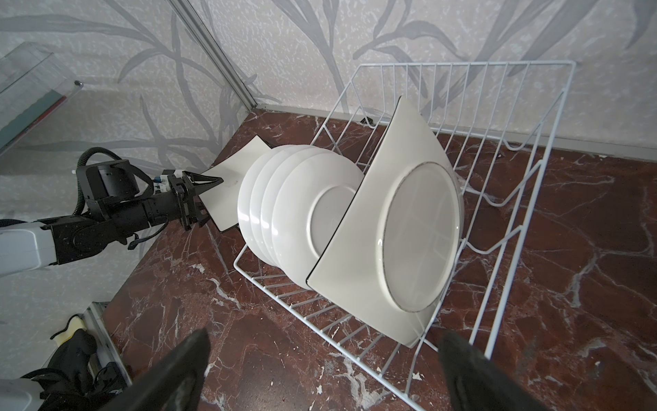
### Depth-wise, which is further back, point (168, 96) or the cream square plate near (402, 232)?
point (168, 96)

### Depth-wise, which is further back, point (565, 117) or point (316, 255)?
point (565, 117)

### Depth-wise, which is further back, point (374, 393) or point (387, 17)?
point (387, 17)

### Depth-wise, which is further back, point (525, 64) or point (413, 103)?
point (413, 103)

